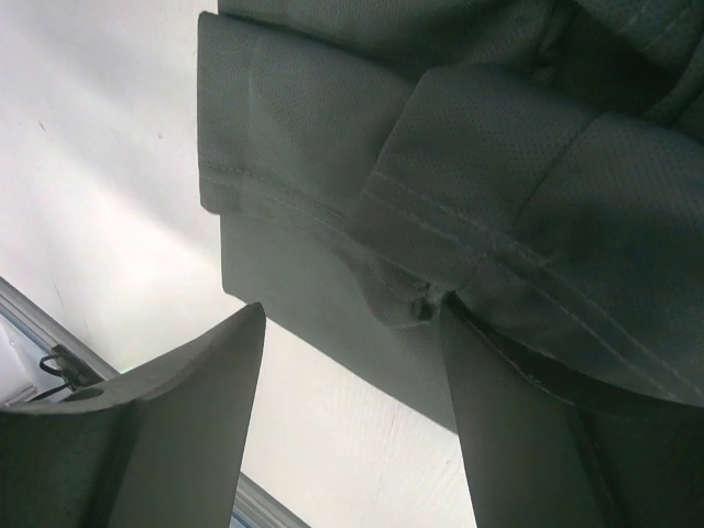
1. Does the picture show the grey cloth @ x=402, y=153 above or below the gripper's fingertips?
above
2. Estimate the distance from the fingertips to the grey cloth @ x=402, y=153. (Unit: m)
around 0.056 m
